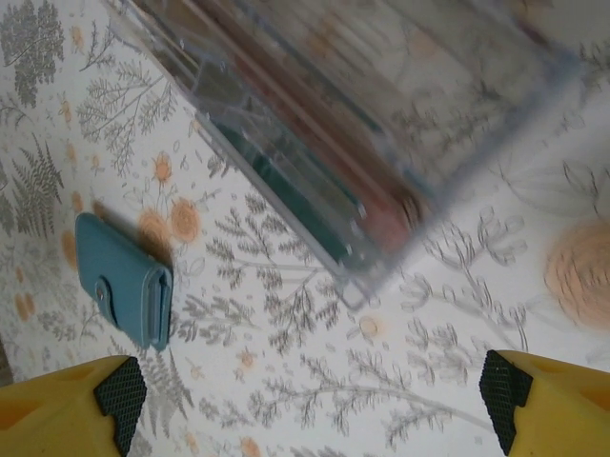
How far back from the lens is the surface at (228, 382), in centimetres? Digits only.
25.1
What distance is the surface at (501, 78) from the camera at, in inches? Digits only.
5.0
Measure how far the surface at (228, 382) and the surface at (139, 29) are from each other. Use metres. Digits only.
0.235
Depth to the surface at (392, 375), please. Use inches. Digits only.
6.9
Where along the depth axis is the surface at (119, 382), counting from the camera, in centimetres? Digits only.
8.3
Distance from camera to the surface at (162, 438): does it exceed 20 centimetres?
Yes.
